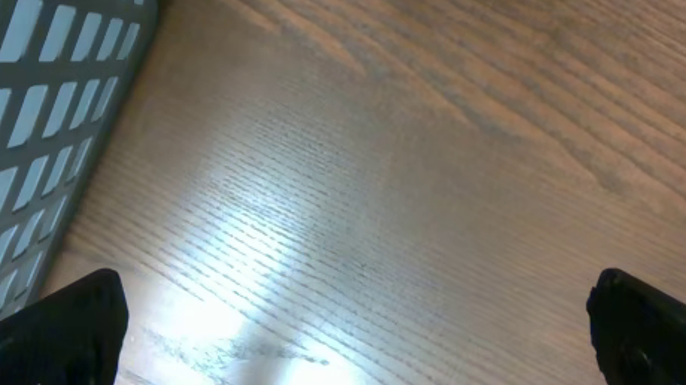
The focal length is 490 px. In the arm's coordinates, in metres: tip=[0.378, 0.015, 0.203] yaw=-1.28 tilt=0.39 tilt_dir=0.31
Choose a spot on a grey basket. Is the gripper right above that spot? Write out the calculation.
Grey basket: at (15, 0)
Spot straight below the gripper: (354, 156)
Error right in the picture ≈ -0.109 m
Error up in the picture ≈ 0.069 m
Picture right, in the arm's axes = (cos(yaw), sin(yaw)) = (cos(-1.28), sin(-1.28)) = (0.287, -0.958)
Picture up, in the arm's axes = (-sin(yaw), cos(yaw)) = (0.958, 0.287)
Move = error right * picture right + error up * picture up = -0.109 * (0.287, -0.958) + 0.069 * (0.958, 0.287) = (0.035, 0.124) m
New position = tip + move = (0.378, 0.015) + (0.035, 0.124) = (0.413, 0.139) m
Distance to move = sqrt(0.035^2 + 0.124^2) = 0.129 m
Lined up (within 0.02 m)? 0.129 >= 0.02, so no
